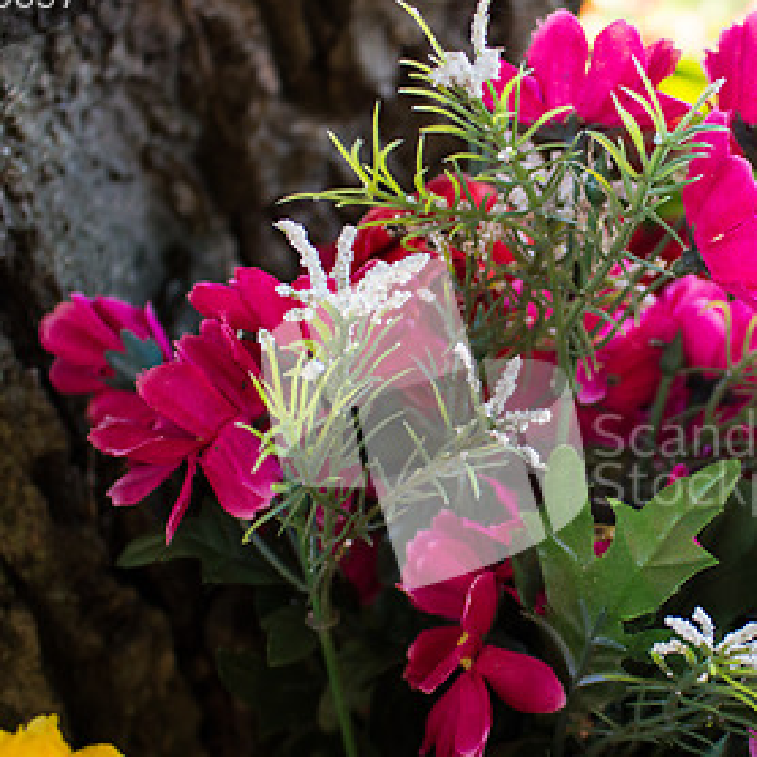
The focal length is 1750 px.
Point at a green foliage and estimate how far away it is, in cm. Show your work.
Position in the image: (627, 556)
Edge pixels: (551, 619), (733, 461)
Span in the image = √((733 - 551)² + (619 - 461)²) = 241 px
Real span ≈ 6.0 cm
Distance from the camera = focal length × real span / span in the image = 1750 × 6.0 / 241 = 43.6 cm
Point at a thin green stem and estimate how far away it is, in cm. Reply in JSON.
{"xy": [341, 709], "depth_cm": 48.9}
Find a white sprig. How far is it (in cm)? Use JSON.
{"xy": [475, 63], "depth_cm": 41.5}
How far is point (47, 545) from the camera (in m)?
0.535
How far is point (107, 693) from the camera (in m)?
0.551
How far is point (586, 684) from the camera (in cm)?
45.7
